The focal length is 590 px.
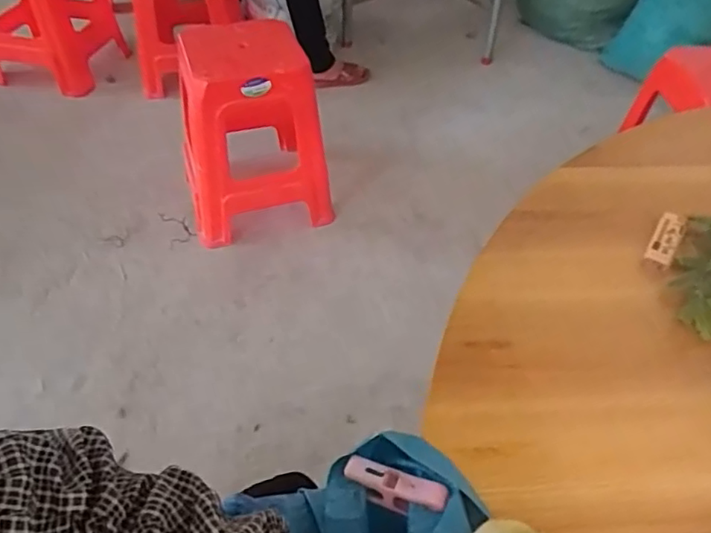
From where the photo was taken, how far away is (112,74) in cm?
194.2

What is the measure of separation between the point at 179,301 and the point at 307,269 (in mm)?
330

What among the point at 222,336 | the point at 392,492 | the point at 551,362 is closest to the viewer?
the point at 392,492

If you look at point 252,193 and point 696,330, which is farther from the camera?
point 252,193

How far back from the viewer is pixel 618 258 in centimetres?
54.8

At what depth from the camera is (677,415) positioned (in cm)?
44.3

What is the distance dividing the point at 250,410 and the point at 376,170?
82.9cm

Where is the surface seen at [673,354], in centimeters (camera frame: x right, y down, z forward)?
(25.9, 7.2, 48.3)

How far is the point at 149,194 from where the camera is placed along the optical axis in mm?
1571

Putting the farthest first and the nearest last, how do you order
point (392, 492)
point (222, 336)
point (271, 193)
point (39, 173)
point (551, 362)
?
point (39, 173), point (271, 193), point (222, 336), point (551, 362), point (392, 492)

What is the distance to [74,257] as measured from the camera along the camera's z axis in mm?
1570

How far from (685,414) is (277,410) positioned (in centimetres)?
91.6

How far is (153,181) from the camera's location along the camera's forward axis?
1581mm

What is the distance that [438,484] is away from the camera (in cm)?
39.1

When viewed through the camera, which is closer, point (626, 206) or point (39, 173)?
point (626, 206)

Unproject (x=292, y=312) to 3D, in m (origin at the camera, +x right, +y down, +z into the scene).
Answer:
(-0.148, 0.107, 1.377)

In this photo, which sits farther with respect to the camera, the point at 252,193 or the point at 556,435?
the point at 252,193

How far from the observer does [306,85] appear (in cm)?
134.5

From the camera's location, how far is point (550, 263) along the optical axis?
1.772ft

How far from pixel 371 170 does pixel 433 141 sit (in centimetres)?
32.3

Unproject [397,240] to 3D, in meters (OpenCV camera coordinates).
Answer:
(0.108, -0.069, 1.529)

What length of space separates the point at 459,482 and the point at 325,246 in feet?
3.92

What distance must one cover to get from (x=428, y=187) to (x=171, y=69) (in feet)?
2.95
